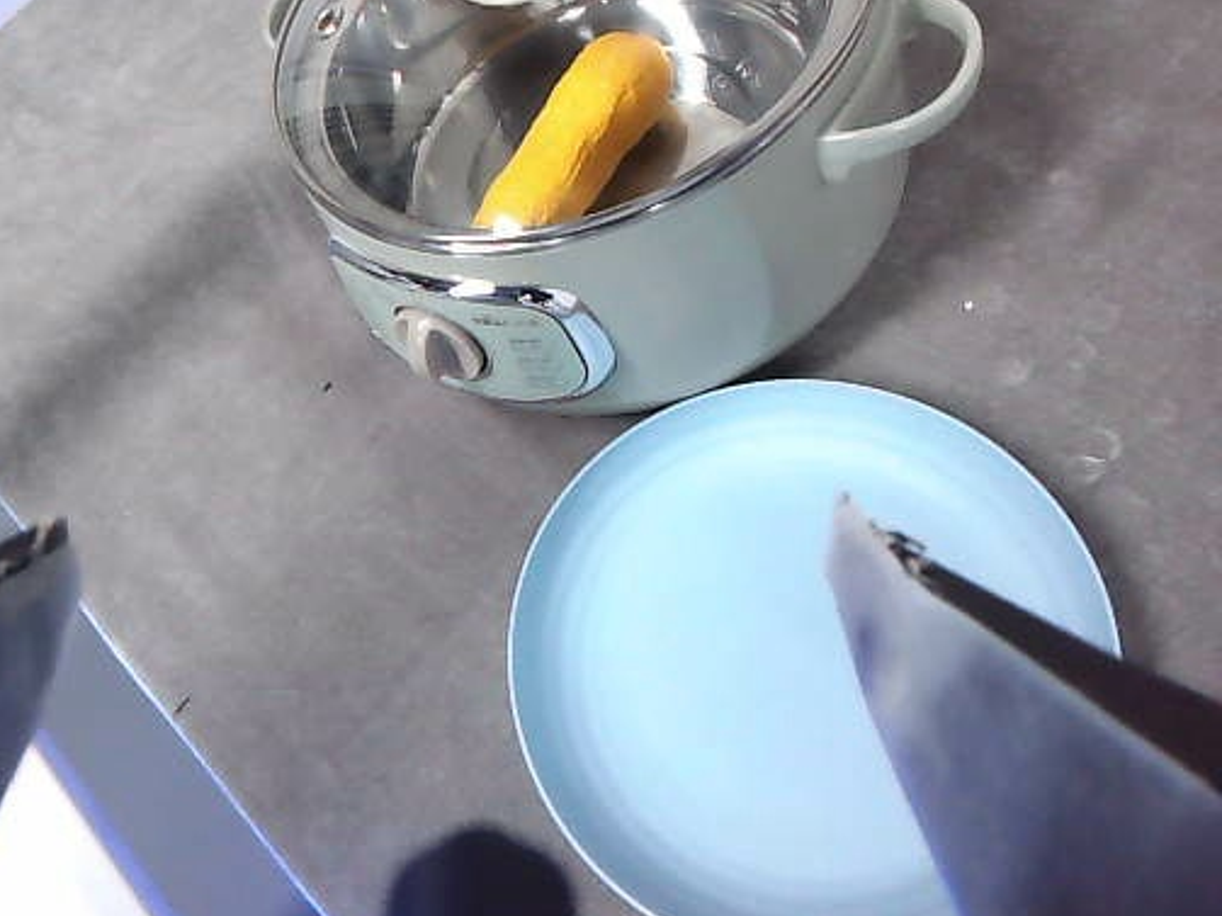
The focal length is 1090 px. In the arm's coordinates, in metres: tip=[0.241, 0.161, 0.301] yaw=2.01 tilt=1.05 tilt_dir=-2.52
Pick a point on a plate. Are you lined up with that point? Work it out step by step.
Plate: pixel (812, 657)
Going straight down, the gripper lands: below the picture
Offset right in the picture ≈ 0.043 m
Offset up in the picture ≈ 0.085 m
Picture right, in the arm's axes = (cos(yaw), sin(yaw)) = (cos(2.01), sin(2.01)) = (-0.425, 0.905)
Picture up, in the arm's axes = (-sin(yaw), cos(yaw)) = (-0.905, -0.425)
Move = offset right × picture right + offset up × picture up = 0.043 × (-0.425, 0.905) + 0.085 × (-0.905, -0.425) = (-0.095, 0.003) m
Goal = tip + move = (0.241, 0.161) + (-0.095, 0.003) = (0.146, 0.164) m
Length of the move = √((-0.095)² + 0.003²) = 0.095 m
Lined up (within 0.02 m)? 0.095 ≥ 0.02, so no
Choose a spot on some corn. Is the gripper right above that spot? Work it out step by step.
Corn: pixel (574, 132)
Going straight down, the gripper lands: below the picture
Offset right in the picture ≈ -0.012 m
Offset up in the picture ≈ 0.280 m
Picture right, in the arm's axes = (cos(yaw), sin(yaw)) = (cos(2.01), sin(2.01)) = (-0.425, 0.905)
Picture up, in the arm's axes = (-sin(yaw), cos(yaw)) = (-0.905, -0.425)
Move = offset right × picture right + offset up × picture up = -0.012 × (-0.425, 0.905) + 0.280 × (-0.905, -0.425) = (-0.248, -0.130) m
Goal = tip + move = (0.241, 0.161) + (-0.248, -0.130) = (-0.007, 0.031) m
Length of the move = √((-0.248)² + (-0.130)²) = 0.280 m
Lined up (within 0.02 m)? 0.280 ≥ 0.02, so no
